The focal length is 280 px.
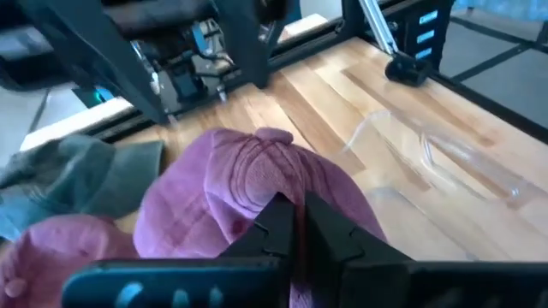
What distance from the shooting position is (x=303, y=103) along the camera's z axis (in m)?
0.485

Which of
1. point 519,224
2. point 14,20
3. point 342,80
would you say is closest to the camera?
point 14,20

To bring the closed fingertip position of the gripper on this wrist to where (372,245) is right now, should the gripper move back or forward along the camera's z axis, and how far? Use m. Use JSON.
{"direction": "back", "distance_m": 0.046}

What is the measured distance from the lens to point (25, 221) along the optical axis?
0.362 m

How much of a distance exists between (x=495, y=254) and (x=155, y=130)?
55.0 centimetres

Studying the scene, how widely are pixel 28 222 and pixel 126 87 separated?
0.356 metres

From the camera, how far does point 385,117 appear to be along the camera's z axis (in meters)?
0.412

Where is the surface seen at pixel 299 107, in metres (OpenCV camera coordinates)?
(0.040, -0.085, 0.481)

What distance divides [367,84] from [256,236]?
0.461 meters

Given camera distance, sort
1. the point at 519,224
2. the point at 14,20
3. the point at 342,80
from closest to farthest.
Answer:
the point at 14,20, the point at 519,224, the point at 342,80

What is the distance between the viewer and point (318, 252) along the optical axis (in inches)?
3.03

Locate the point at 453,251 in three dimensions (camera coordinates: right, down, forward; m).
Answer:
(0.180, 0.097, 0.279)

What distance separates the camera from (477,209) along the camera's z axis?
0.302 meters

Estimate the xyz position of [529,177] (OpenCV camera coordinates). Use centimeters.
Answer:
(28.7, 2.4, 31.1)

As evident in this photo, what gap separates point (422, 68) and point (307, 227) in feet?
1.451

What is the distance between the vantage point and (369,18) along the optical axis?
0.525 metres

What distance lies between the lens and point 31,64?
14.7cm

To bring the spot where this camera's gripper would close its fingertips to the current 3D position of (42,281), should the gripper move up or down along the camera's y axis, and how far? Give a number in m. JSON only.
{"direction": "down", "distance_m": 0.120}

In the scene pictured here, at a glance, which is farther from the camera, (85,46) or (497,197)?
(497,197)

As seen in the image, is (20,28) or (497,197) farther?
(497,197)

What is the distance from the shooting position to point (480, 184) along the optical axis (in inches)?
12.55

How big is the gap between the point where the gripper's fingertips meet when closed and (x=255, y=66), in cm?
9.0

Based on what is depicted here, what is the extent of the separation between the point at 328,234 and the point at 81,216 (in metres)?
0.389

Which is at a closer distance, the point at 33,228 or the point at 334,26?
the point at 33,228

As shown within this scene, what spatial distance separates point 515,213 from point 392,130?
16.6 centimetres

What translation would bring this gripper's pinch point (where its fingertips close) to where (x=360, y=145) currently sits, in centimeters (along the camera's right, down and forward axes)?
(10.8, -3.4, 27.8)

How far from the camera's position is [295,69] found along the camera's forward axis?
0.568 metres
